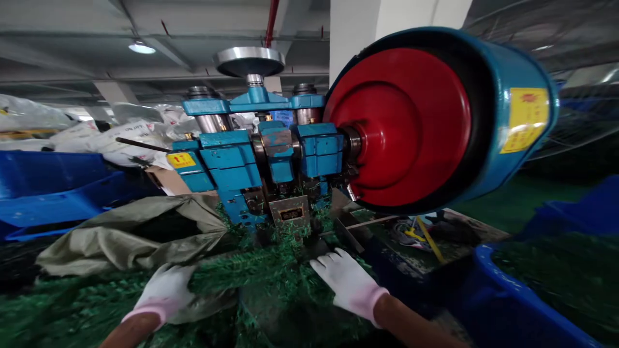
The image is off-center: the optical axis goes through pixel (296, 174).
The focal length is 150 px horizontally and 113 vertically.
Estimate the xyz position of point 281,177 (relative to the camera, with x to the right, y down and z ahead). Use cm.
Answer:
(-2.5, 0.7, 25.0)

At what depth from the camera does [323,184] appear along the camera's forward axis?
32.2 cm

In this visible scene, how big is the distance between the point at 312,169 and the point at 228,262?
0.38 m

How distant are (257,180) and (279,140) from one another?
0.266 feet

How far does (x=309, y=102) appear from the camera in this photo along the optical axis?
0.914 ft

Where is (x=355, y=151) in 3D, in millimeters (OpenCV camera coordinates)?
(93, -47, 241)

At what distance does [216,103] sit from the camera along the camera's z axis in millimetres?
247

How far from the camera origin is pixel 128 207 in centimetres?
73.1

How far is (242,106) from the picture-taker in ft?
0.89

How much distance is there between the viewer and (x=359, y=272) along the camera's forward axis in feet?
1.05

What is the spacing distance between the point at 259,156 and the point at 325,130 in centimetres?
11.2

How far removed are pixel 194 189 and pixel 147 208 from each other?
31.94 inches

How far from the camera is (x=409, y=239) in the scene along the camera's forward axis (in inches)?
24.77

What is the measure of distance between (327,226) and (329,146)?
45.3cm

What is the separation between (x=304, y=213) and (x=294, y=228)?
5.3 centimetres

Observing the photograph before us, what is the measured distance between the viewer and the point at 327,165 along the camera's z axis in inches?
8.88

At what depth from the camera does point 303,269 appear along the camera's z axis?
36.1cm

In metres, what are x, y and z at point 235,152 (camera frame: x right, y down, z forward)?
(-0.074, -0.034, 0.181)
